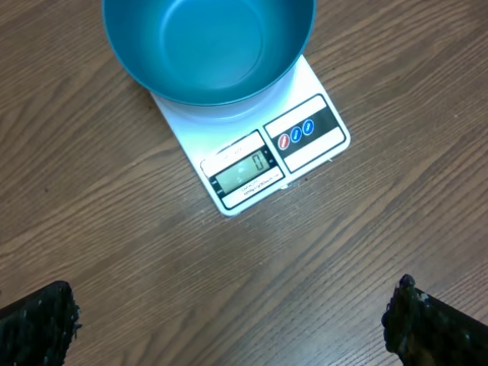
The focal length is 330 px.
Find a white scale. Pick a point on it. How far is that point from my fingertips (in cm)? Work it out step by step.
Where the fingertips would meet: pixel (234, 300), depth: about 9.5 cm
White scale: pixel (255, 141), depth: about 32.9 cm
Ahead = object depth - fingertip depth = 32.9 - 9.5 = 23.4 cm
Right of the fingertips: about 1.8 cm
Down from the fingertips: about -7.5 cm
Straight-line distance = sqrt(ahead^2 + right^2 + down^2) = sqrt(23.4^2 + 1.8^2 + (-7.5)^2) = 24.6 cm
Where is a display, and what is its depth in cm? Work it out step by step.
Position in the image: (253, 166)
Edges: (221, 185), (264, 159)
Size in pixels = sqrt((264 - 221)^2 + (185 - 159)^2) = 50 px
True size: about 5.1 cm
Distance = focal length * true size / size in pixels = 330 * 5.1 / 50 = 33.7 cm
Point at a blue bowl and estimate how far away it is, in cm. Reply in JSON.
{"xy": [206, 50], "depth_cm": 32.1}
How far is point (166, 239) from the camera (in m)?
0.34
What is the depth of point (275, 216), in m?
0.34
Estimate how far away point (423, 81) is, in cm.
35.3
